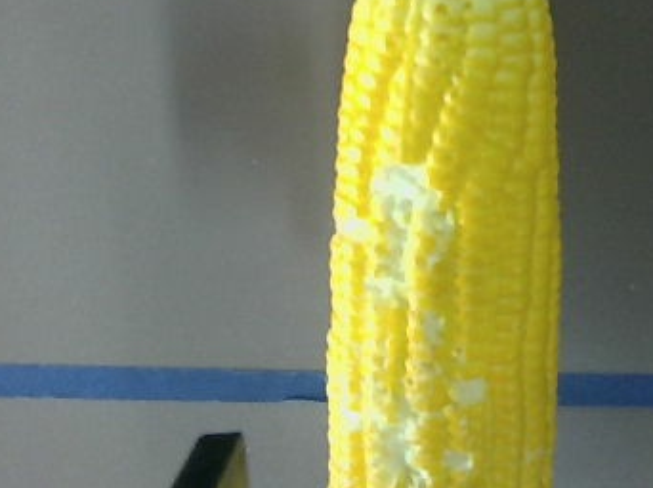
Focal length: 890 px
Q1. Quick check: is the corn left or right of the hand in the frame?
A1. left

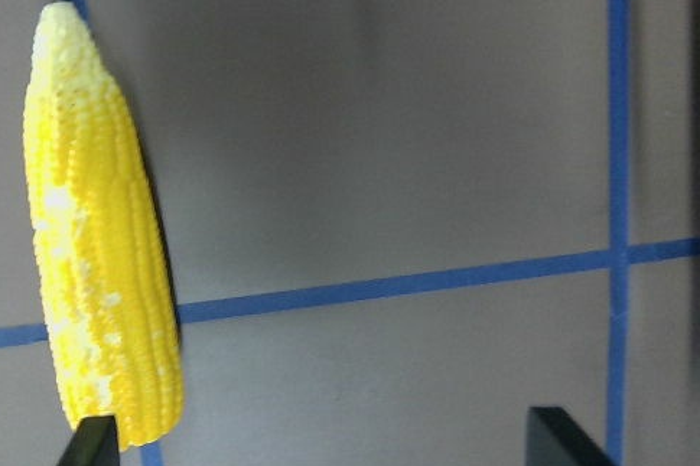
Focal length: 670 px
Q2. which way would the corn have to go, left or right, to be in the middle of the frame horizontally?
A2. right

